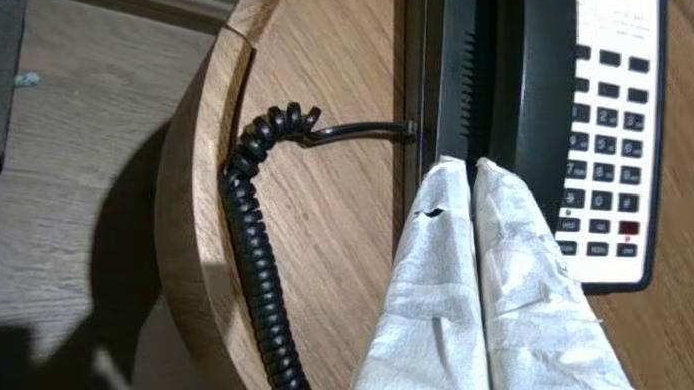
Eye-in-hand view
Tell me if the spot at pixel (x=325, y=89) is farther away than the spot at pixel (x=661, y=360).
no
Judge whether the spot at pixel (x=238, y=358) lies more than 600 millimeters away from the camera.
no
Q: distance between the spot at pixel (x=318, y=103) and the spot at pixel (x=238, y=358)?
127 millimeters
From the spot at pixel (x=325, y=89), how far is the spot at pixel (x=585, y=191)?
147 millimeters
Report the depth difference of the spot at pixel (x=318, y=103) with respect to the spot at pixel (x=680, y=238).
-97 millimeters
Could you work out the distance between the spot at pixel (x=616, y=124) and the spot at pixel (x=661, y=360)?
170 millimeters
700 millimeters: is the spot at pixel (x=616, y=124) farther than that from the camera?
no
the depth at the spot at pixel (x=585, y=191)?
340 millimeters
